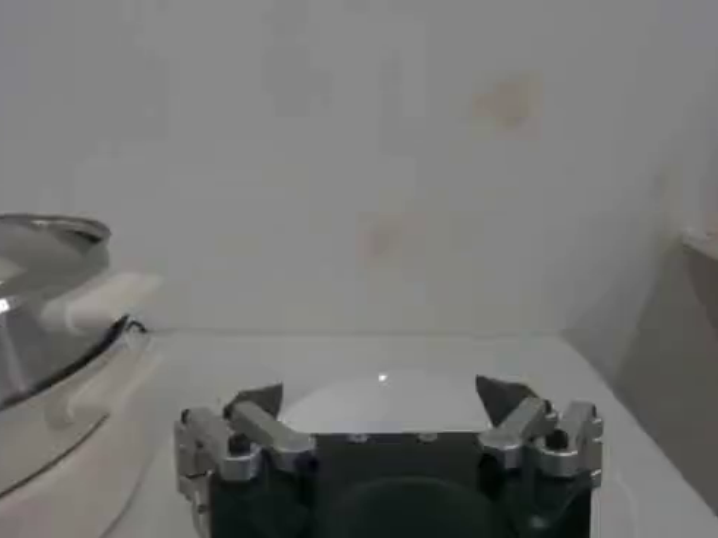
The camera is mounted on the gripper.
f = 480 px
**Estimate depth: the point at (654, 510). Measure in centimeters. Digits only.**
37.6

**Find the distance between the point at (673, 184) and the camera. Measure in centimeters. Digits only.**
63.1

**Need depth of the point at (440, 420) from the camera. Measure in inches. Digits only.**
19.4

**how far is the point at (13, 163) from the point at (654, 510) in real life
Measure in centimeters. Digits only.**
83.8

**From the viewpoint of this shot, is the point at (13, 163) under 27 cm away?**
no

